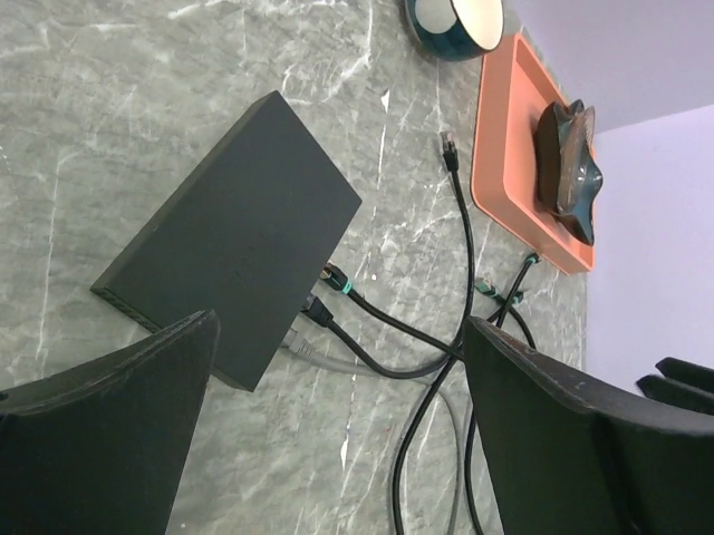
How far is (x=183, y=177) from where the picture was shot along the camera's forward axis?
0.829 ft

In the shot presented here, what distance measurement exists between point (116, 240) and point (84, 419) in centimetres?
17.1

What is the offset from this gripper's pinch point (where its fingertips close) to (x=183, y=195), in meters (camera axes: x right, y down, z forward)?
(-0.084, -0.057, 0.077)

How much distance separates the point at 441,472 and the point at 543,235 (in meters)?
0.331

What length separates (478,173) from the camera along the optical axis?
49.7 cm

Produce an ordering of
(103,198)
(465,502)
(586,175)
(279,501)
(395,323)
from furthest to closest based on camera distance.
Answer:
(586,175) → (465,502) → (395,323) → (279,501) → (103,198)

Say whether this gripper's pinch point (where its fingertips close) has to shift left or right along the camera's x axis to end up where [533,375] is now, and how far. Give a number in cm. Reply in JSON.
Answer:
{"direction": "right", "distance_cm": 4.3}

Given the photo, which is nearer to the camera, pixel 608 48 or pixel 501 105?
pixel 501 105

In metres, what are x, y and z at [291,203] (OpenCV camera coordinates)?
(-0.040, -0.043, 0.278)

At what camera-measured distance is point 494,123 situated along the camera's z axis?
19.77 inches

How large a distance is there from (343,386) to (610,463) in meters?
0.286

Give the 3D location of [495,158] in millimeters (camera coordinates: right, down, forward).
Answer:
(157, -125, 488)

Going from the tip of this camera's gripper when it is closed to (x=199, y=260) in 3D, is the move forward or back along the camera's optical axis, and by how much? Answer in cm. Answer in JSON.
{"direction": "forward", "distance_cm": 8.2}

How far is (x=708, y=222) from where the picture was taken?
0.736 meters

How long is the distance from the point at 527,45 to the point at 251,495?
22.83 inches

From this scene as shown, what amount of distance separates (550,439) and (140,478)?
0.289 ft

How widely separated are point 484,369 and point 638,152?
0.916 metres

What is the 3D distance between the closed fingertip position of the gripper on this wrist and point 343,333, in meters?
0.172

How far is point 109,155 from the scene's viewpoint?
225mm

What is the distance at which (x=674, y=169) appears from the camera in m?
0.788

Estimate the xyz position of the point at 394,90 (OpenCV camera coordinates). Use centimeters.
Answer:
(3.6, -16.7, 40.5)

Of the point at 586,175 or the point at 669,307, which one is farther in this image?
the point at 669,307

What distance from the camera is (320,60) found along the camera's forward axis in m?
0.338

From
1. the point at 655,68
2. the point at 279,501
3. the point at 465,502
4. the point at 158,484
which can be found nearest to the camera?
the point at 158,484

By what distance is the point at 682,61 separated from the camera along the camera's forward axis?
0.692 metres

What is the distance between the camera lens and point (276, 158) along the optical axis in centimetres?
27.1

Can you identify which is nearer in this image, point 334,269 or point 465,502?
point 334,269
